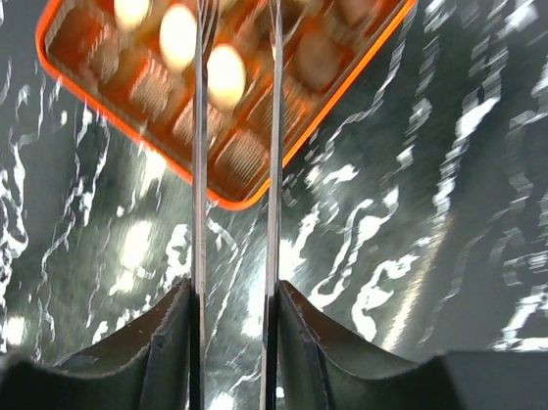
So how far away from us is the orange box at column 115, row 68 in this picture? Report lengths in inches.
11.4
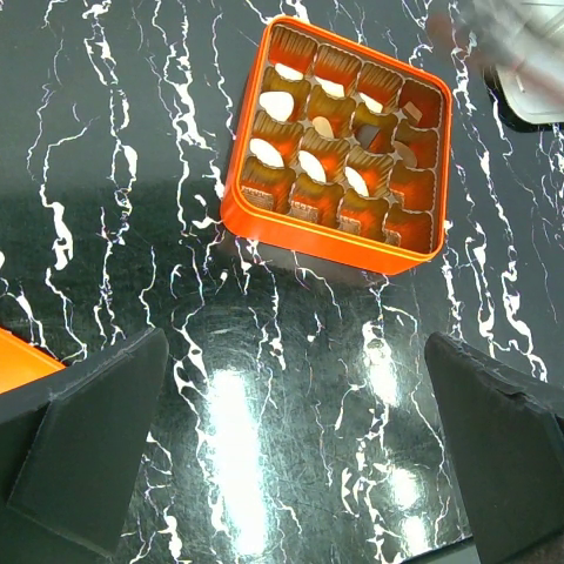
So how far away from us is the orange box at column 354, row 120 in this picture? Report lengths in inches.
16.8
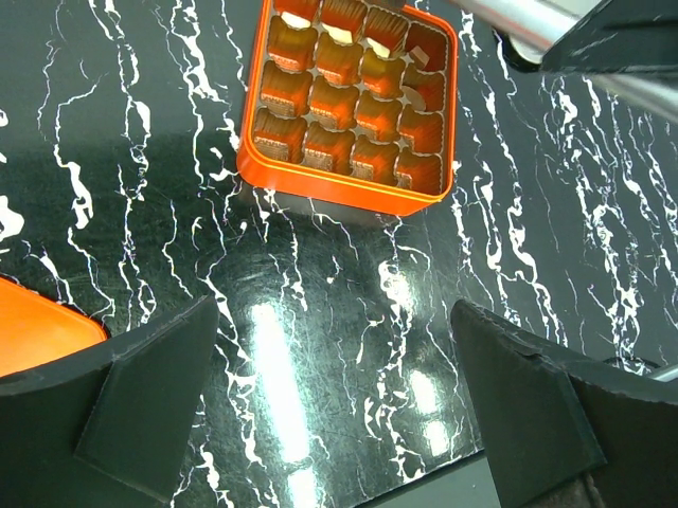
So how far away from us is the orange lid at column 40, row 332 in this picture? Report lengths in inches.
11.3
